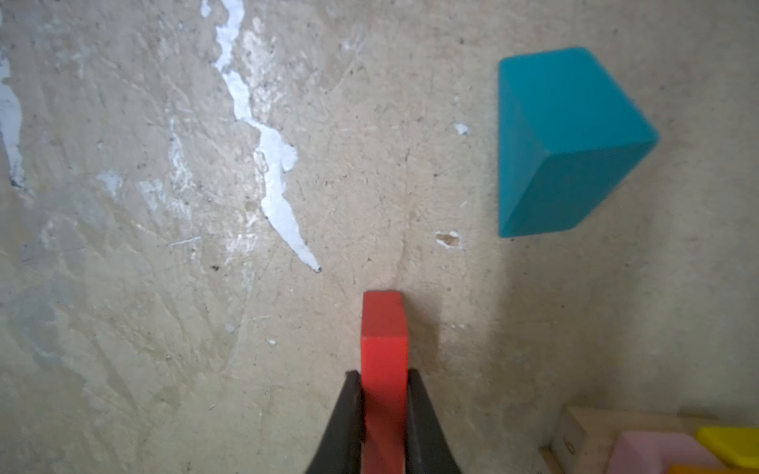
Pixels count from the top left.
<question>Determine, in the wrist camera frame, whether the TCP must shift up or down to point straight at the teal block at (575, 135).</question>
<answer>up</answer>
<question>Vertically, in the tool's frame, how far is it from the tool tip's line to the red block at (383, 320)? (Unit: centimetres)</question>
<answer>2.5 up</answer>
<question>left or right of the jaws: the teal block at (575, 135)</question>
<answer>right</answer>
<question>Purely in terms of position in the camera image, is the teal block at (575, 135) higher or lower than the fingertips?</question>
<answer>higher</answer>
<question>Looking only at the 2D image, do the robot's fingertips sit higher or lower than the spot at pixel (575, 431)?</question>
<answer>higher</answer>
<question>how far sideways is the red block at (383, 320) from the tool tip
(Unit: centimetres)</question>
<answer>0.3 to the right</answer>
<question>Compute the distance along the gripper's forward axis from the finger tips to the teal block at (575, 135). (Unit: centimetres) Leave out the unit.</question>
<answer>1.5</answer>
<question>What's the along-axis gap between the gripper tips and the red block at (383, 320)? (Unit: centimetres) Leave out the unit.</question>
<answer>0.5</answer>
